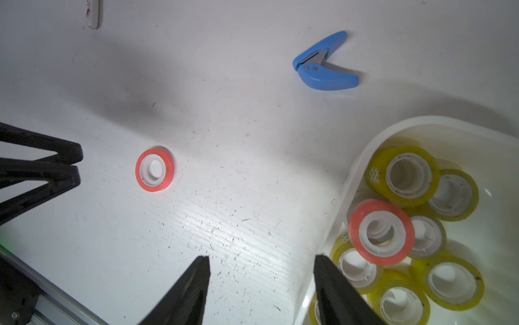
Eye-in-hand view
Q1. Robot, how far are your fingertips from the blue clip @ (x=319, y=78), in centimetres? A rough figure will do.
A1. 17cm

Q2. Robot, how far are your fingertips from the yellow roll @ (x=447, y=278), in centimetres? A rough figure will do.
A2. 21cm

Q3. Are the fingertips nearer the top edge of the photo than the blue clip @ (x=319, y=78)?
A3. no

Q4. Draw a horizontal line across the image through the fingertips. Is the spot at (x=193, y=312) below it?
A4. yes

